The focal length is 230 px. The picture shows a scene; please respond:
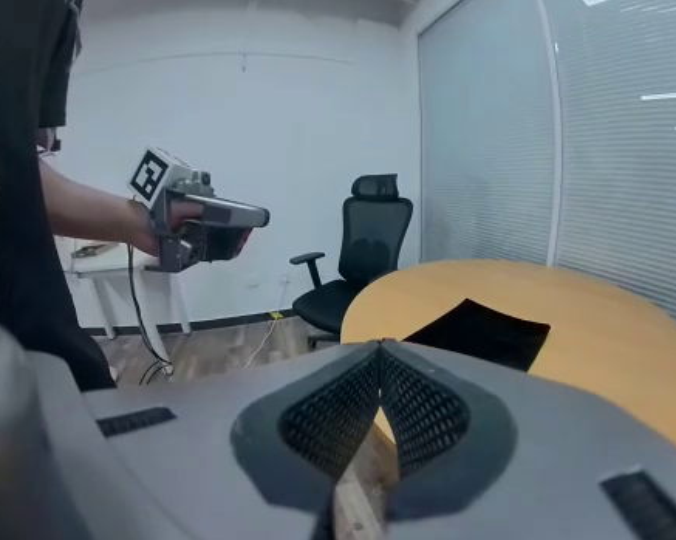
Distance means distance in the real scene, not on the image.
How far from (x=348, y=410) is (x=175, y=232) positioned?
292mm

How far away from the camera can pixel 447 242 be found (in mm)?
1538

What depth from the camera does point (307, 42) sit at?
1.323 meters

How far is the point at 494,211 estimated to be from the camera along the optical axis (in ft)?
3.553

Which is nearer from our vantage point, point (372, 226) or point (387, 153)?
point (372, 226)

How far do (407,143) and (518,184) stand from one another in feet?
3.439

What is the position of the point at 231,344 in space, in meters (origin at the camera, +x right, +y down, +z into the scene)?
(-0.797, 0.562, 1.735)

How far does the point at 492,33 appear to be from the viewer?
2.243ft

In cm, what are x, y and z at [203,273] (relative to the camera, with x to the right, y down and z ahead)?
(-103.6, 5.0, 175.8)

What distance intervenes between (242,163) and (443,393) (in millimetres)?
1849

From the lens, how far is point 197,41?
1175mm

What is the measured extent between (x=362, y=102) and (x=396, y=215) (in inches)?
39.85

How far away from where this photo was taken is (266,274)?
1.871 metres

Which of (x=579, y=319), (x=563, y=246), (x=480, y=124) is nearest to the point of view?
(x=579, y=319)

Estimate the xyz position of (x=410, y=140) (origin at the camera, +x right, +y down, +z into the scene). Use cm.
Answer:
(57.0, -105.3, 163.6)

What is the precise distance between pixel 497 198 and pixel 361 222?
2.814 feet

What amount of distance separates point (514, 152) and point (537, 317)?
0.882 metres

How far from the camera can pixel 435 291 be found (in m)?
0.729

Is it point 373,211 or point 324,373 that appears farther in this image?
point 373,211

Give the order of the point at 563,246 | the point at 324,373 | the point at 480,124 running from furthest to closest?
1. the point at 480,124
2. the point at 563,246
3. the point at 324,373

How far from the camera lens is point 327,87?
1466 millimetres

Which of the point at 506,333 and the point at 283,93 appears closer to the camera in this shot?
the point at 506,333

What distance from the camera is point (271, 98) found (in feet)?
4.727
